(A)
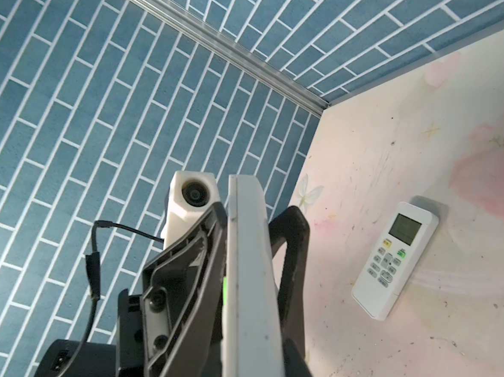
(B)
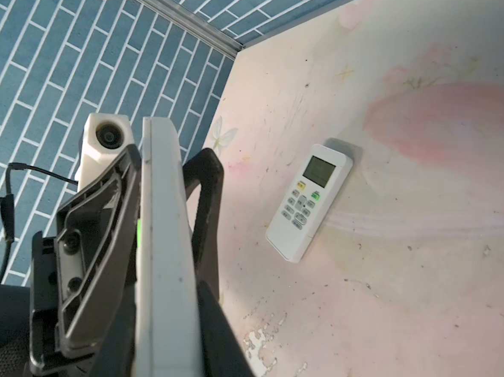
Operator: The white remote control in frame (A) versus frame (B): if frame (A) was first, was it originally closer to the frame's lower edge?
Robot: Yes
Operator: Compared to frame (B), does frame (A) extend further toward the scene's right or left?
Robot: Left
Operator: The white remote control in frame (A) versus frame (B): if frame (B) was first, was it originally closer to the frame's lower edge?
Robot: No
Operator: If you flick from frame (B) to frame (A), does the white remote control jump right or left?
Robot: Right
